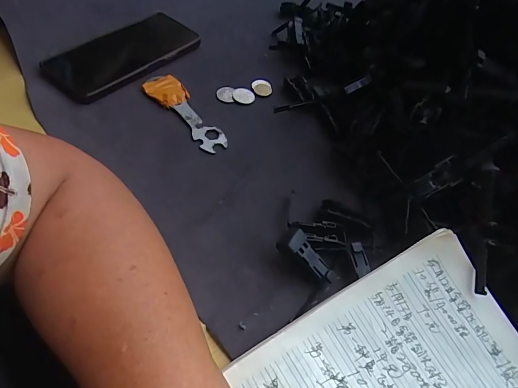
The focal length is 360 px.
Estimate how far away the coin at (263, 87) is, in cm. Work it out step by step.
Edges: (251, 88), (272, 88)
Physical size across the view ≈ 2.3 cm
Size in the image = 272 - 251 = 21 px
Distance = focal length * physical size / size in the image = 360 * 2.3 / 21 = 39.4 cm
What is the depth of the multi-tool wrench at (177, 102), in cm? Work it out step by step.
Edges: (153, 77), (224, 148)
Physical size across the view ≈ 10.2 cm
Size in the image = sqrt((224 - 153)^2 + (148 - 77)^2) = 100 px
Distance = focal length * physical size / size in the image = 360 * 10.2 / 100 = 36.7 cm
